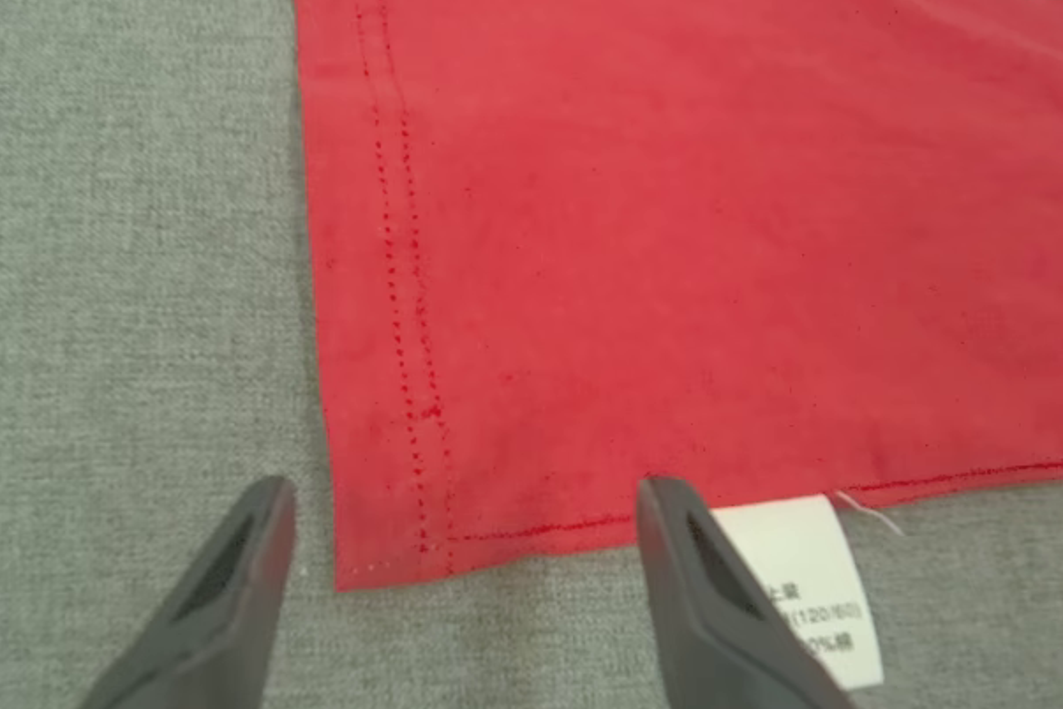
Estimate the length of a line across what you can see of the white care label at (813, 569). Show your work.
Real size ≈ 3.3 cm
Edge pixels: (768, 503), (884, 671)
Apparent size = √((884 - 768)² + (671 - 503)²) = 204 px
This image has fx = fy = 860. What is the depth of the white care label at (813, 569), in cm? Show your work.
Depth = focal length · real size / apparent size = 860 · 3.3 / 204 = 13.9 cm
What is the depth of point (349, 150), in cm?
14.9
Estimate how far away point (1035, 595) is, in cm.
14.8
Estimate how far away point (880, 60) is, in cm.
18.3
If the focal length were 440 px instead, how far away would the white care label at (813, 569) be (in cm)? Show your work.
Depth = focal length · real size / apparent size = 440 · 3.3 / 204 = 7.1 cm
